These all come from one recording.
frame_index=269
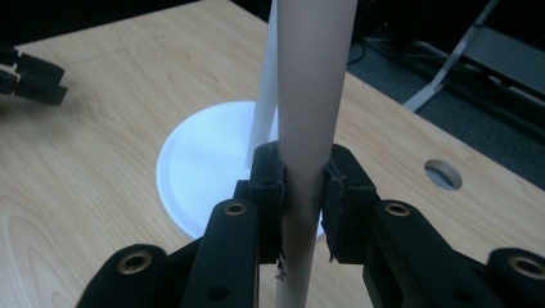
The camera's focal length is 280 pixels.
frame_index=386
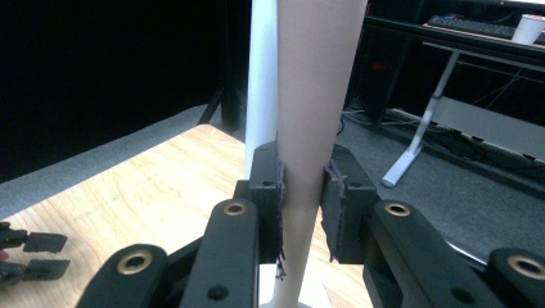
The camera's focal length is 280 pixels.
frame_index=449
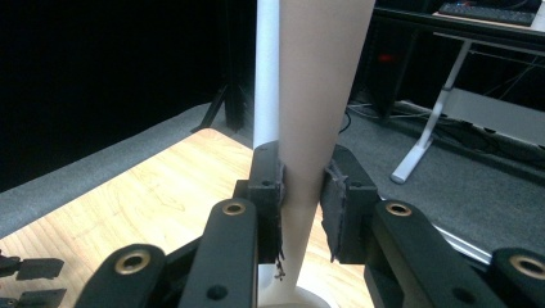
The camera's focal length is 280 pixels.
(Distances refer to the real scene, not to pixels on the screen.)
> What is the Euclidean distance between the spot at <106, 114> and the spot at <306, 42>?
1518 millimetres
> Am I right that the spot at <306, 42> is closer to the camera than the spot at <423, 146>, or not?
yep
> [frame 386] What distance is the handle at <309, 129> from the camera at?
76 millimetres
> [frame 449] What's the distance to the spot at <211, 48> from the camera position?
1661 millimetres
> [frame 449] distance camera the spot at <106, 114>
1338 millimetres
